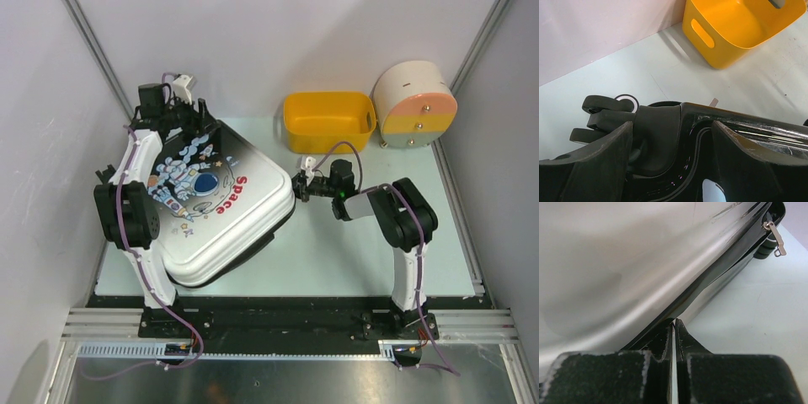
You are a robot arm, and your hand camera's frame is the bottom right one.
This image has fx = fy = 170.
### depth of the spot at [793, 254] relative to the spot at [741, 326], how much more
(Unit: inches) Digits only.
5.4

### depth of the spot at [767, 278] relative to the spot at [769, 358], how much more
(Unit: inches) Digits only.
11.8

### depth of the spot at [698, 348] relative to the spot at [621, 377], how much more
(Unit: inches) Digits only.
2.0

